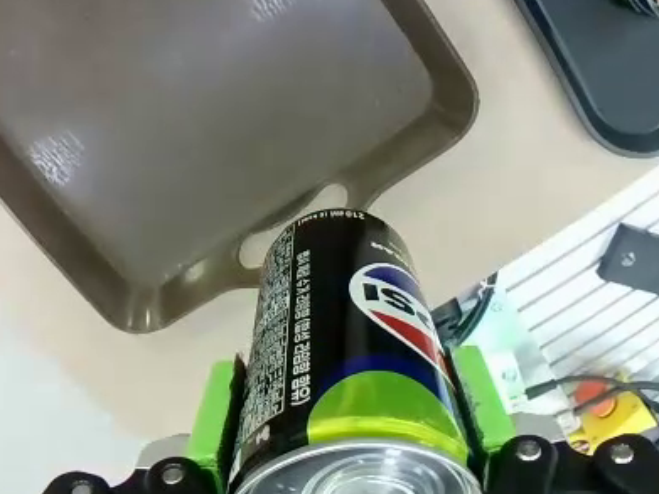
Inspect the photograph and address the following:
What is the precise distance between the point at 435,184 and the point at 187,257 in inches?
6.85

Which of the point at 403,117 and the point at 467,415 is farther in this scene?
the point at 403,117

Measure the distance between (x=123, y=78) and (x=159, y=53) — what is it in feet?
0.092

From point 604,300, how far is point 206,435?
597 millimetres

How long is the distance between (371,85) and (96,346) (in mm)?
285

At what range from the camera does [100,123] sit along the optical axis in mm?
362

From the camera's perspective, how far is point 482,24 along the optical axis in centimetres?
34.4

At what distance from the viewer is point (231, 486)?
105 mm

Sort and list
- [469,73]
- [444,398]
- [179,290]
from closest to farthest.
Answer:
[444,398] < [469,73] < [179,290]

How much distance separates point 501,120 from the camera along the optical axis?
14.70 inches

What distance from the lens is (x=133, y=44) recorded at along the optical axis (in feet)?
1.115

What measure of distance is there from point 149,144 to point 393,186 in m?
0.156

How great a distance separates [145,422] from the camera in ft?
1.597

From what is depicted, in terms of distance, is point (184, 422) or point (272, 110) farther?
point (184, 422)

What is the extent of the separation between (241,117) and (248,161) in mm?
29

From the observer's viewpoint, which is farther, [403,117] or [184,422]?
[184,422]

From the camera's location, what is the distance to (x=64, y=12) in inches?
12.89

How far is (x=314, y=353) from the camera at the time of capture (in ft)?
0.395

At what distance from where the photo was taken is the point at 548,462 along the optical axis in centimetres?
9.7

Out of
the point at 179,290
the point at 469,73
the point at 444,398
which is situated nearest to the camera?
the point at 444,398

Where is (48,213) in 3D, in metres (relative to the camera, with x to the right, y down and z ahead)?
(-0.190, -0.022, 0.381)

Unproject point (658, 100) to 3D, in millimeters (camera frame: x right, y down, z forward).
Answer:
(224, -98, 365)

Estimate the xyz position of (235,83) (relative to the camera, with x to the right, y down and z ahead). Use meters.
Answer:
(-0.057, -0.098, 0.354)
